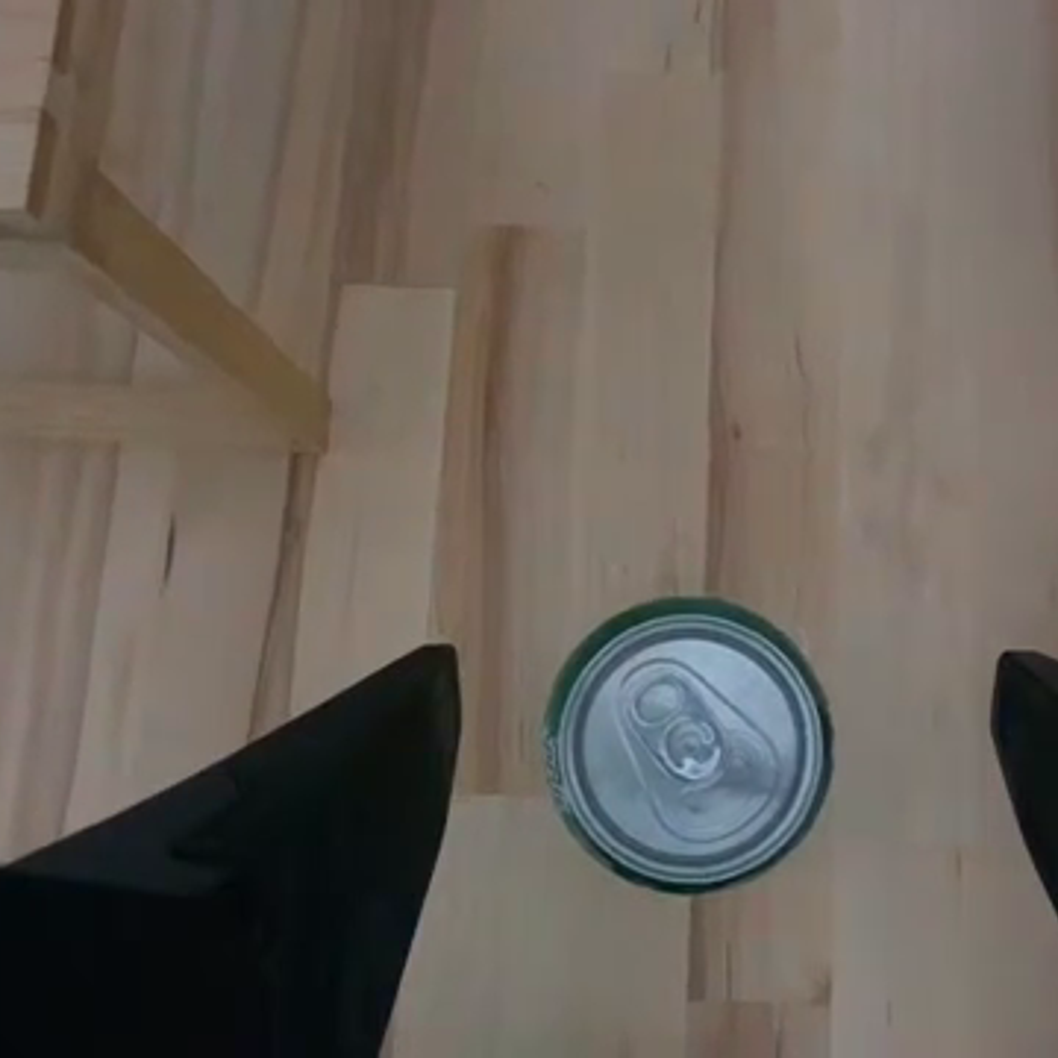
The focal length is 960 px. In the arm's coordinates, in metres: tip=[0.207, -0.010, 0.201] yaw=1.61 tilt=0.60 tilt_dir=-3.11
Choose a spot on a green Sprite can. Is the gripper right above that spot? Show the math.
Green Sprite can: pixel (689, 733)
Going straight down, the gripper lands at: (716, 740)
Error right in the picture ≈ -0.006 m
Error up in the picture ≈ 0.002 m
Picture right, in the arm's axes = (cos(yaw), sin(yaw)) = (cos(1.61), sin(1.61)) = (-0.039, 0.999)
Picture up, in the arm's axes = (-sin(yaw), cos(yaw)) = (-0.999, -0.039)
Move = error right × picture right + error up × picture up = -0.006 × (-0.039, 0.999) + 0.002 × (-0.999, -0.039) = (-0.002, -0.006) m
Target = tip + move = (0.207, -0.010) + (-0.002, -0.006) = (0.205, -0.016) m
Length of the move = √((-0.002)² + (-0.006)²) = 0.006 m
Lined up (within 0.02 m)? 0.006 < 0.02, so yes
